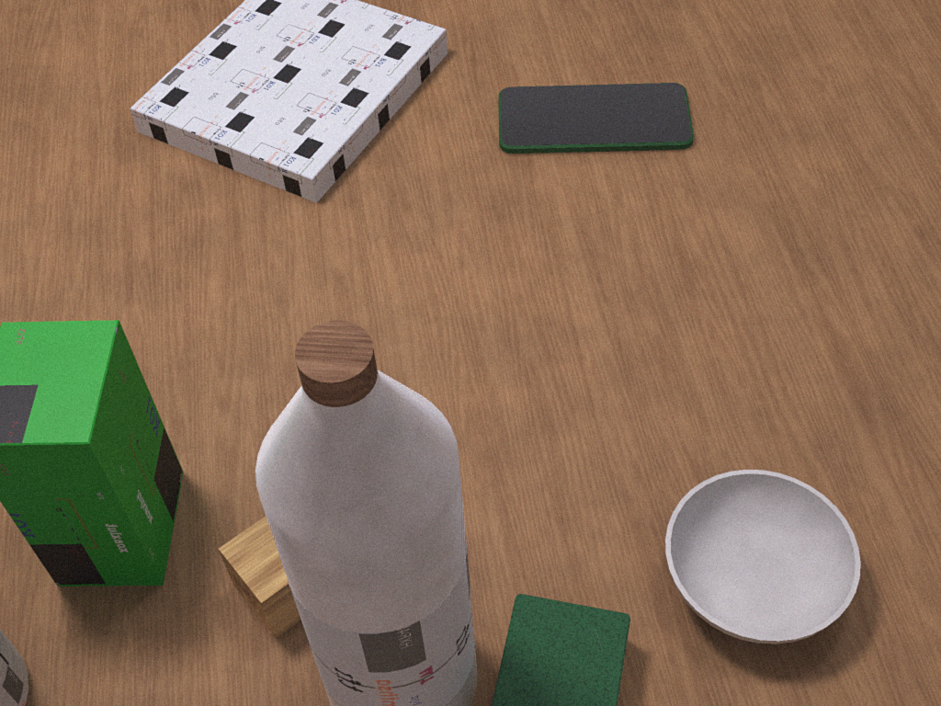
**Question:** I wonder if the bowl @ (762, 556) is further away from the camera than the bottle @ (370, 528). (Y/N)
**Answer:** Y

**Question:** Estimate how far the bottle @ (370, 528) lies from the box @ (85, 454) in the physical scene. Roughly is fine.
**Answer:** approx. 21 cm

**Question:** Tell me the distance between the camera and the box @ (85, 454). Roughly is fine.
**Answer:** approx. 63 cm

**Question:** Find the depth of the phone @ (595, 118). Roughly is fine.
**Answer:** approx. 98 cm

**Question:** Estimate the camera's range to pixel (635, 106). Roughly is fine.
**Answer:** approx. 99 cm

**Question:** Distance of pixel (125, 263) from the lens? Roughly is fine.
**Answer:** approx. 92 cm

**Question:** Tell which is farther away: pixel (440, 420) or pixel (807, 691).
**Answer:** pixel (807, 691)

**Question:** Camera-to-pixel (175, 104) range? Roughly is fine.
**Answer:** approx. 98 cm

